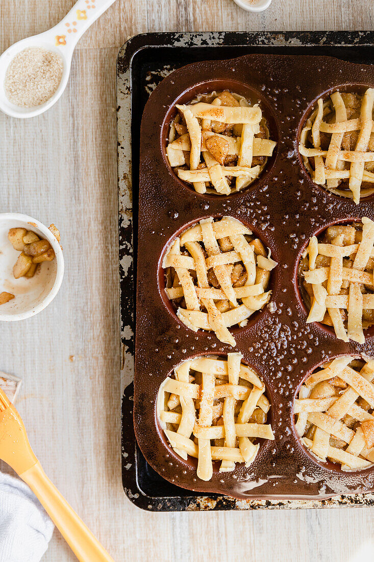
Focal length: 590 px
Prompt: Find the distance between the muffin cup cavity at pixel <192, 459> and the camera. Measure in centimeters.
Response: 35.5 cm

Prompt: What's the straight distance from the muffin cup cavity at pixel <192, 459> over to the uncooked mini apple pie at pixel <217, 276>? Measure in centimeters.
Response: 11.2 cm

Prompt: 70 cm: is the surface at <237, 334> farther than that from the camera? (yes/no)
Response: No

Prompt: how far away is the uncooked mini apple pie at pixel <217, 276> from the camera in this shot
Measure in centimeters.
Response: 35.0 cm

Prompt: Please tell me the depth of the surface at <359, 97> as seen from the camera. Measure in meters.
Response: 0.359 m

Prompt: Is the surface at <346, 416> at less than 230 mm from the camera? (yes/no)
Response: No

